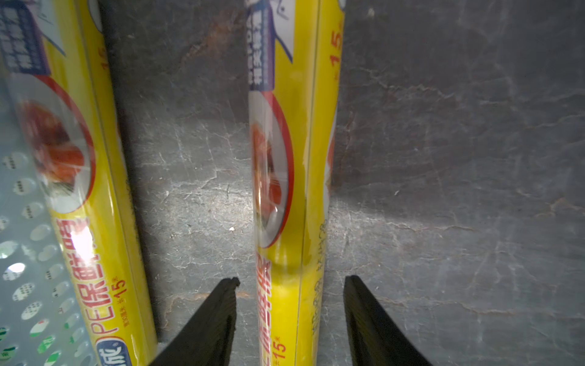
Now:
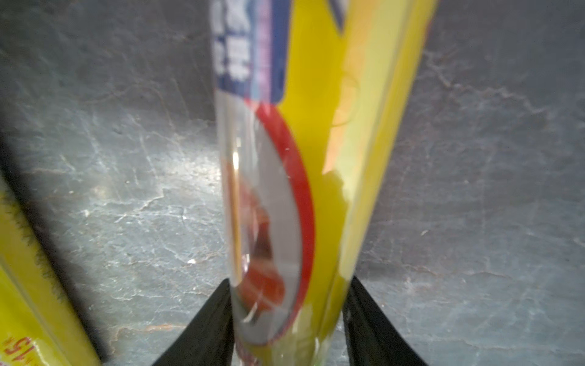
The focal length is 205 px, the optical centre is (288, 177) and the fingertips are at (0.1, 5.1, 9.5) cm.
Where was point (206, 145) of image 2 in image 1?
[244, 139]
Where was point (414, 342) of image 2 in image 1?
[415, 306]
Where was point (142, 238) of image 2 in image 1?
[200, 210]
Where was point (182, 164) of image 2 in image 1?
[229, 153]
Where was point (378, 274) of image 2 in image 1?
[369, 233]
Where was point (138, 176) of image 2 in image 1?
[202, 163]
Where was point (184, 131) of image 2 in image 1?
[232, 131]
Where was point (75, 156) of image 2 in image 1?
[167, 153]
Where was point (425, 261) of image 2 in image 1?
[403, 219]
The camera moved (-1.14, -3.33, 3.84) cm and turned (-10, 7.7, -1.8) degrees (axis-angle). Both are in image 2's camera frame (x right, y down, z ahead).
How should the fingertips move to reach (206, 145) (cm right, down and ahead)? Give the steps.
Same point in image 1: (244, 139)
Lens distortion: small
With the camera's turn undone = (244, 139) rotated by (10, -7.7, 1.8) degrees = (213, 96)
Disparity in y = 96 - 145 = -49 px
Pixels from centre = 96 - 177 = -81 px
Depth = (focal length * move down - pixels from centre * move ahead) / disparity = (205 * (-3.33) - (-81) * 3.84) / (-49) = (-682.65 - (-311.04)) / (-49) = -371.61 / (-49) = 7.6 cm
Right of the camera = (x - centre x) * depth / focal length = (206 - 288) * 7.6 / 205 = -3.0 cm
Down from the camera = (y - centre y) * depth / focal length = (145 - 177) * 7.6 / 205 = -1.2 cm
From the fingertips = (right, down, depth) - fingertips = (-3.0, -1.2, 7.6) - (0.1, 5.1, 9.5) = (-3.1, -6.3, -1.9) cm
Is that point where the fingertips would close? no
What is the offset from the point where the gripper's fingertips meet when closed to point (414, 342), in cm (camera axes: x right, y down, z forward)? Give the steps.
Same point in image 1: (415, 306)
Lens distortion: small
With the camera's turn undone = (415, 306) rotated by (10, -7.7, 1.8) degrees = (368, 257)
Disparity in y = 257 - 342 = -85 px
Pixels from centre = 257 - 177 = 80 px
Depth = (focal length * move down - pixels from centre * move ahead) / disparity = (205 * (-3.33) - 80 * 3.84) / (-85) = (-682.65 - 307.2) / (-85) = -989.85 / (-85) = 11.6 cm
Right of the camera ≈ 7.2 cm
Down from the camera ≈ 8.7 cm
From the fingertips = (right, down, depth) - fingertips = (7.2, 8.7, 11.6) - (0.1, 5.1, 9.5) = (7.1, 3.6, 2.1) cm
Is that point where the fingertips would close? no
